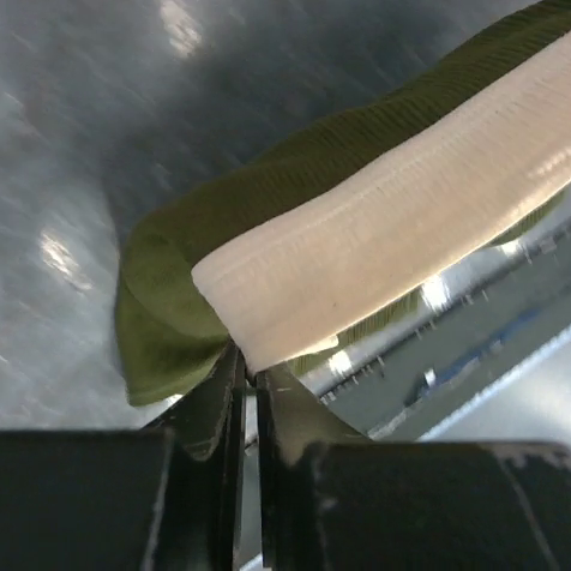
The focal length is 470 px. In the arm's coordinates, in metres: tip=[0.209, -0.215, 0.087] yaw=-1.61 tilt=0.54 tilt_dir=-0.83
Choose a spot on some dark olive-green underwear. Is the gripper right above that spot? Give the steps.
Dark olive-green underwear: at (170, 334)
Going straight down, the gripper lands at: (183, 249)
Error right in the image ~ -0.012 m
Error up in the image ~ -0.035 m
Image right, in the arm's axes = (cos(yaw), sin(yaw)) = (cos(-1.61), sin(-1.61)) = (-0.039, -0.999)
Image up, in the arm's axes = (-sin(yaw), cos(yaw)) = (0.999, -0.039)
Move = error right * image right + error up * image up = -0.012 * (-0.039, -0.999) + (-0.035) * (0.999, -0.039) = (-0.034, 0.013) m
Target = tip + move = (0.209, -0.215) + (-0.034, 0.013) = (0.175, -0.202) m
Length of the move = sqrt((-0.034)**2 + 0.013**2) = 0.036 m
Lined up (within 0.02 m)? 0.036 >= 0.02, so no
